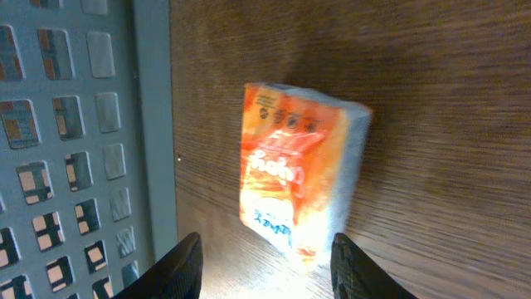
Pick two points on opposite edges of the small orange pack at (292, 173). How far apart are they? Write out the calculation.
Physical size ≈ 5.2 cm
Opposite edges: (240, 162), (353, 187)
Size in the image = sqrt((353 - 240)^2 + (187 - 162)^2) = 116 px
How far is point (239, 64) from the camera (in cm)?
16.0
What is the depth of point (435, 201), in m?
0.098
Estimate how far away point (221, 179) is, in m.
0.198
